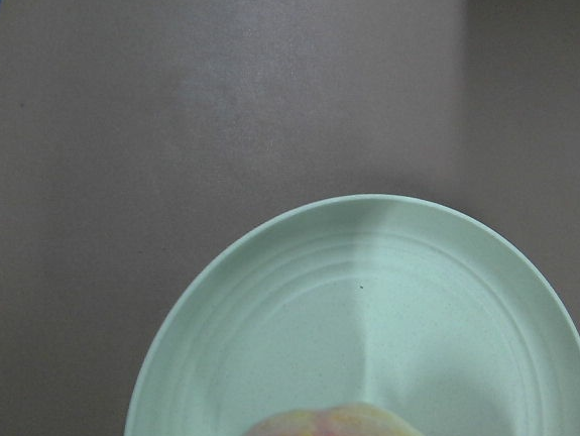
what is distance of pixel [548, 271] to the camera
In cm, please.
27.0
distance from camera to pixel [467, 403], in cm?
24.2
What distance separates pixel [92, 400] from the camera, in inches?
8.2
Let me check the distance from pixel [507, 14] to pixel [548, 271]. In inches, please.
6.3
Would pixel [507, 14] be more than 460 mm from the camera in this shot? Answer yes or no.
No
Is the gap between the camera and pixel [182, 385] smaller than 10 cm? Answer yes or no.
No
